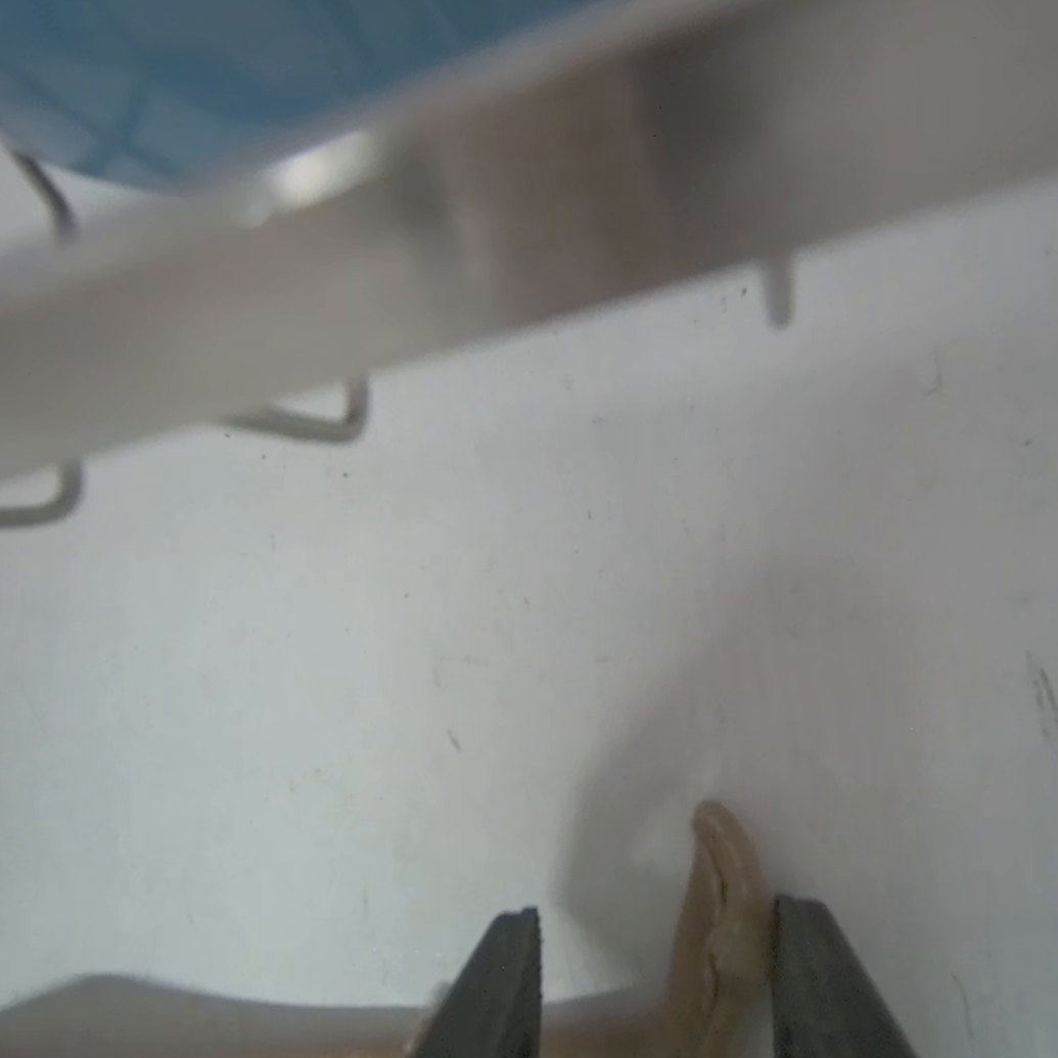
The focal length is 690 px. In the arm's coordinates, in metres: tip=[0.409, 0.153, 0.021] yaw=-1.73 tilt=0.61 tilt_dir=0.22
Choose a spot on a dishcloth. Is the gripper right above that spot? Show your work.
Dishcloth: pixel (718, 889)
Spot straight below the gripper: (600, 895)
Offset right in the image ≈ 0.017 m
Offset up in the image ≈ 0.003 m
Image right, in the arm's axes = (cos(yaw), sin(yaw)) = (cos(-1.73), sin(-1.73)) = (-0.159, -0.987)
Image up, in the arm's axes = (-sin(yaw), cos(yaw)) = (0.987, -0.159)
Move = offset right × image right + offset up × image up = 0.017 × (-0.159, -0.987) + 0.003 × (0.987, -0.159) = (0.000, -0.017) m
Goal = tip + move = (0.409, 0.153) + (0.000, -0.017) = (0.409, 0.136) m
Distance to move = √(0.000² + (-0.017)²) = 0.017 m
Lined up (within 0.02 m)? 0.017 < 0.02, so yes
